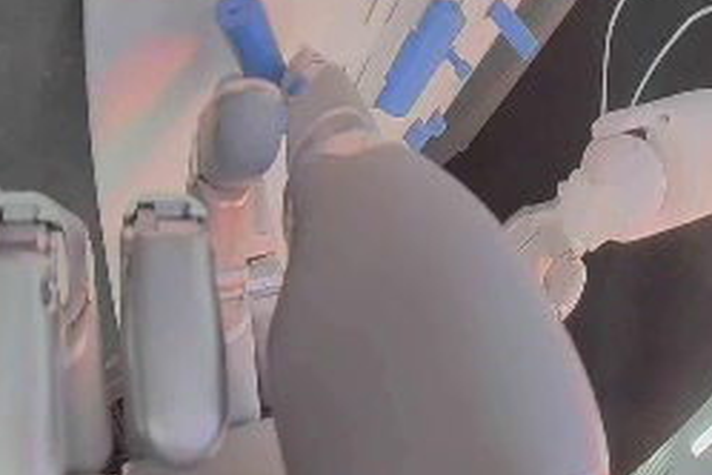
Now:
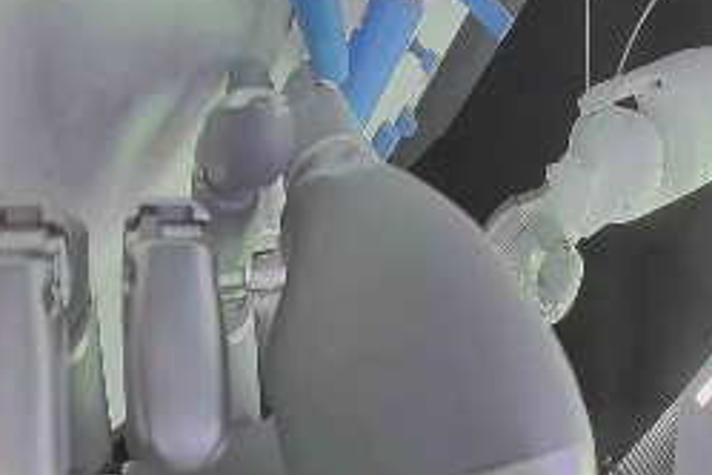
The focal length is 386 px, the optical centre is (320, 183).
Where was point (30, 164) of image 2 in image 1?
[175, 84]
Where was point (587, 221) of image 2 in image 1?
[591, 235]
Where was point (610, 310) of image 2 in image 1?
[611, 339]
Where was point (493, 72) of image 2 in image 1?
[516, 94]
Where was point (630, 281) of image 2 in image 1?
[632, 313]
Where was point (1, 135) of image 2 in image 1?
[164, 56]
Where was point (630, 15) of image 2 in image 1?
[650, 55]
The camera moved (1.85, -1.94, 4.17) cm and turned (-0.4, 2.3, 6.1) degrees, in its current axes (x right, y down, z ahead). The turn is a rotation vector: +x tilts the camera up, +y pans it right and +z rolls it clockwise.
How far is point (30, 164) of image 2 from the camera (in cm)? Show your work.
Match in image 1: (175, 84)
Lens distortion: too large to triangulate
Estimated depth: about 8.8 cm
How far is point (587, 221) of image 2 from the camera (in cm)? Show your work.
Match in image 1: (591, 235)
Lens distortion: too large to triangulate
Estimated depth: about 31.8 cm
